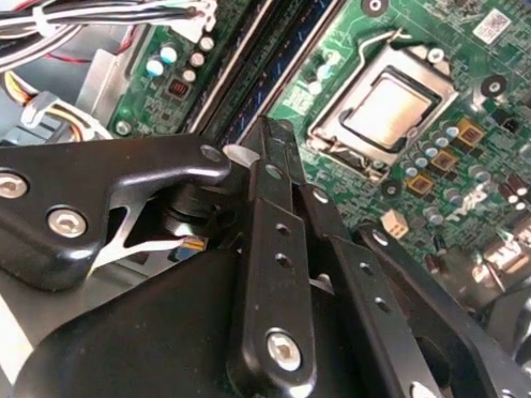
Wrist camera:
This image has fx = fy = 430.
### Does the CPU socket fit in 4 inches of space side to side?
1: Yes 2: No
1

